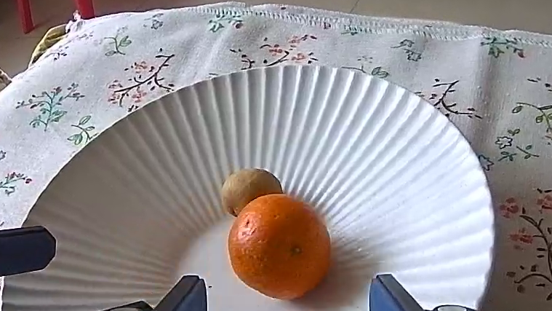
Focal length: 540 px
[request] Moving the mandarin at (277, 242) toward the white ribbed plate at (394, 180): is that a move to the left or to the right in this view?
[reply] right
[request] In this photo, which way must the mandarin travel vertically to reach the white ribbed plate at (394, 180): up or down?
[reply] up
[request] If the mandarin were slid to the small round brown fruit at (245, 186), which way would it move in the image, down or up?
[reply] up
